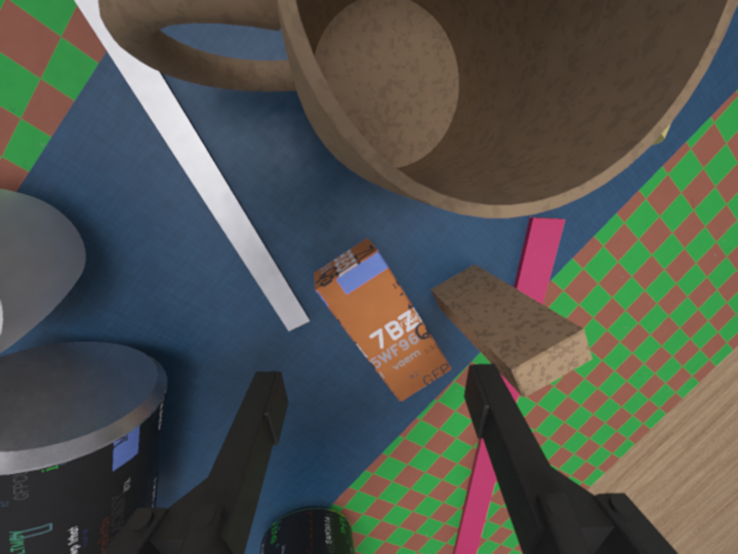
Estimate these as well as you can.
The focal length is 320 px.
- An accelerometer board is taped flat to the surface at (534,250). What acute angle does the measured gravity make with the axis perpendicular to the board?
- 0°
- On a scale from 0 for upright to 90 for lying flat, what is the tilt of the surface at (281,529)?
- 0°
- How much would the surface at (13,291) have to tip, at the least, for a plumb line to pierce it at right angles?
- 89°
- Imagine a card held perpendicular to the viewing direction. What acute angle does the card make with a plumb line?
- 68°
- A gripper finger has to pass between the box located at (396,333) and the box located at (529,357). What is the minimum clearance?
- 14 millimeters
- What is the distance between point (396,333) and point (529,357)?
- 65 millimeters
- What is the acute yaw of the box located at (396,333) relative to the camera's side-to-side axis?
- 59°
